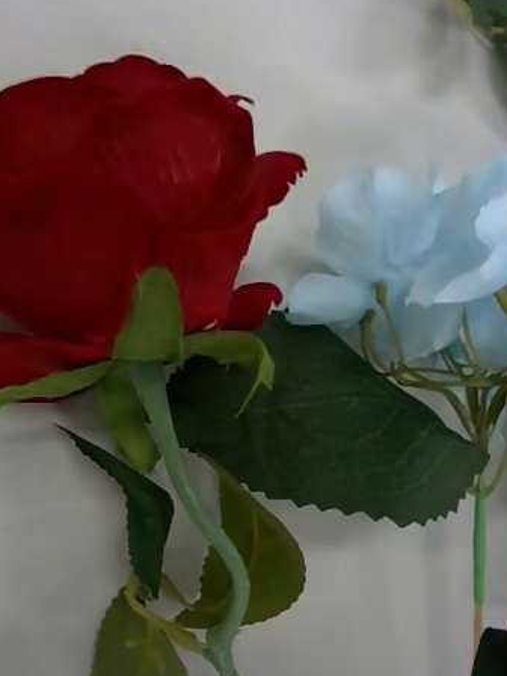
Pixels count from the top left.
- Depth of pixel x=190, y=474 from the viewer (cm)? Roughly is fine.
- Looks like 19 cm.
- Depth of pixel x=85, y=504 from the viewer (cm)? Roughly is fine.
- Looks like 17 cm.
- Depth of pixel x=23, y=6 from the viewer (cm)? Roughly is fine.
- Looks like 17 cm.
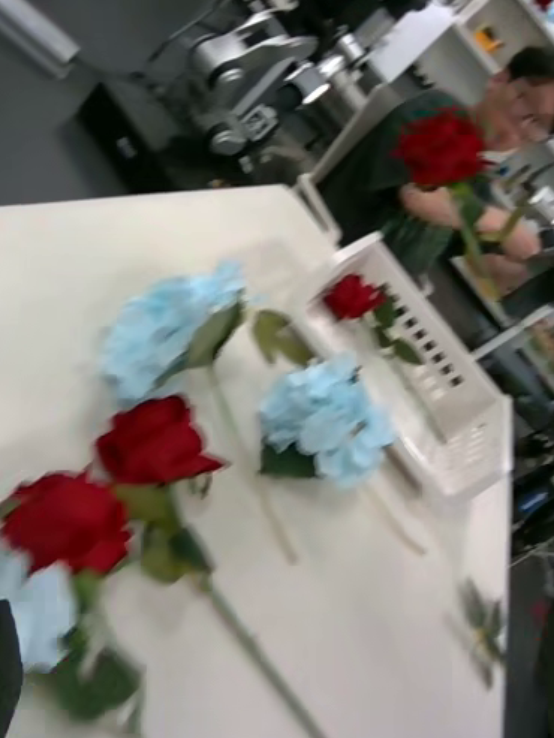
- Depth of pixel x=262, y=719 from the viewer (cm)? Roughly is fine.
- Looks like 44 cm.
- Depth of pixel x=174, y=602 from the viewer (cm)? Roughly is fine.
- Looks like 43 cm.
- Depth of pixel x=361, y=527 from the viewer (cm)? Roughly is fine.
- Looks like 67 cm.
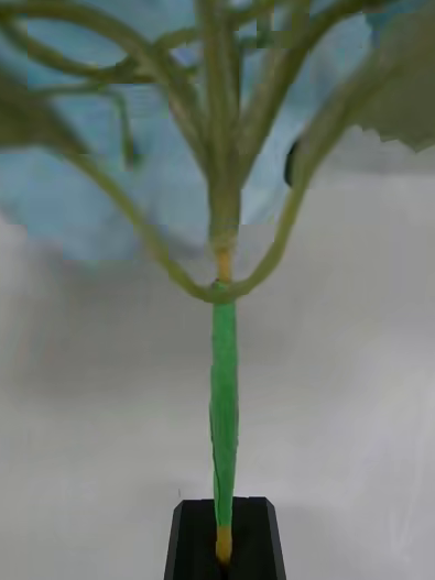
- Depth of pixel x=252, y=423 from the viewer (cm)? Roughly is fine.
- Looks like 13 cm.
- Depth of pixel x=395, y=237 from the viewer (cm)? Roughly is fine.
- Looks like 12 cm.
- Depth of pixel x=365, y=253 from the viewer (cm)? Roughly is fine.
- Looks like 12 cm.
